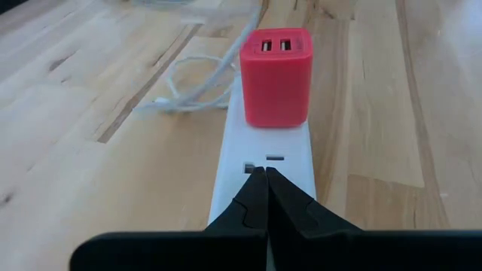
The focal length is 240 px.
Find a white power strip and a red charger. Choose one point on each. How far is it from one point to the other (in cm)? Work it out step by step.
White power strip: pixel (276, 147), depth ≈ 12.0 cm
Red charger: pixel (276, 50), depth ≈ 10.6 cm
Gap in the image plane ≈ 4.3 cm
Depth gap = 12.0 - 10.6 = 1.4 cm
Straight-line distance = √(gap in the image plane² + depth gap²) = √(4.3² + 1.4²) = 4.5 cm
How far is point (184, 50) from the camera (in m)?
0.265
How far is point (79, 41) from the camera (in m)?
0.295
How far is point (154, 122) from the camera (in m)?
0.191
